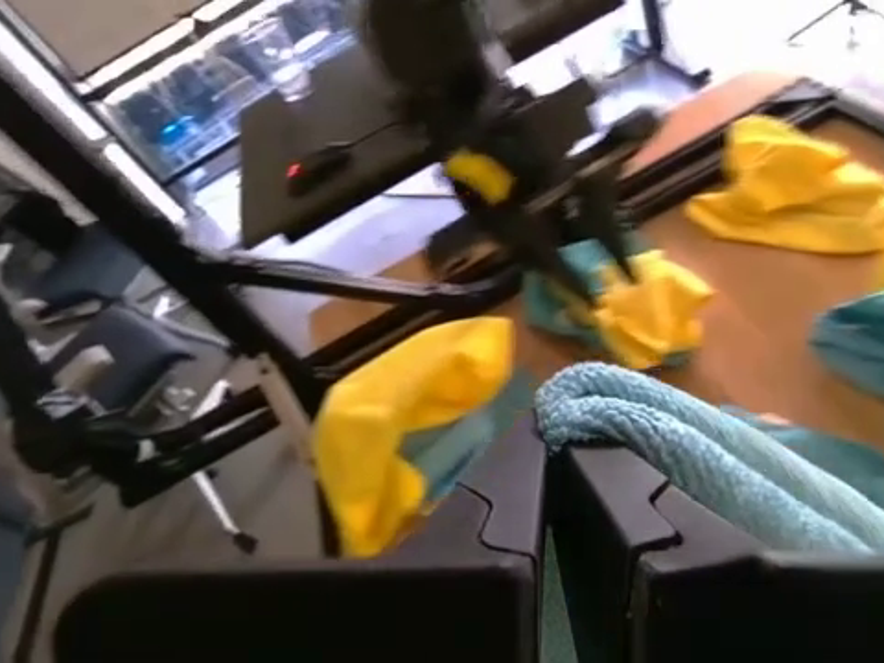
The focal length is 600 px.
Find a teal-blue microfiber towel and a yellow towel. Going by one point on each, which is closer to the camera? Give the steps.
Teal-blue microfiber towel: pixel (883, 479), depth ≈ 43.7 cm
Yellow towel: pixel (805, 201), depth ≈ 63.2 cm
Comparison: 43.7 < 63.2
Closer to the camera: teal-blue microfiber towel
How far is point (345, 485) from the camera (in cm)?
55.2
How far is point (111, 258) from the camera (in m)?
2.210
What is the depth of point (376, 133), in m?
1.027
